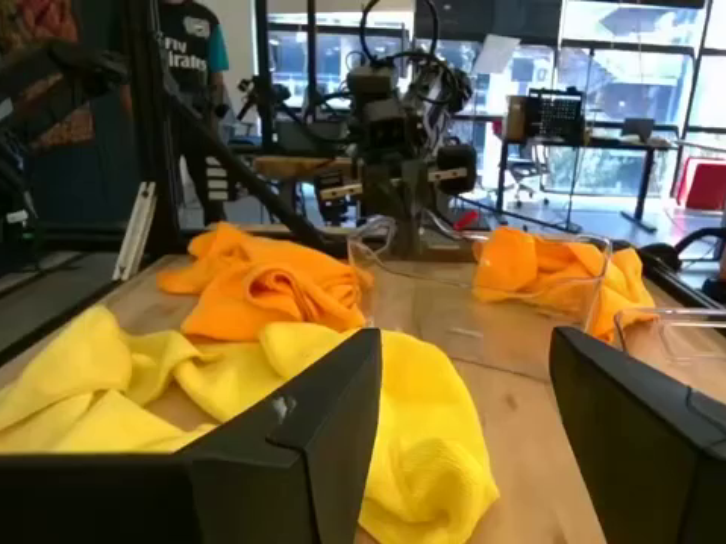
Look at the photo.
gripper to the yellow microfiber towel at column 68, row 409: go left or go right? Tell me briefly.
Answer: Left for the yellow microfiber towel at column 68, row 409.
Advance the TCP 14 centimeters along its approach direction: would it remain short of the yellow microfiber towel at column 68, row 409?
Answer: yes
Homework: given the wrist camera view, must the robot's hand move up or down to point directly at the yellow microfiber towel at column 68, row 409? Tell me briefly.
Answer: I'd say down.
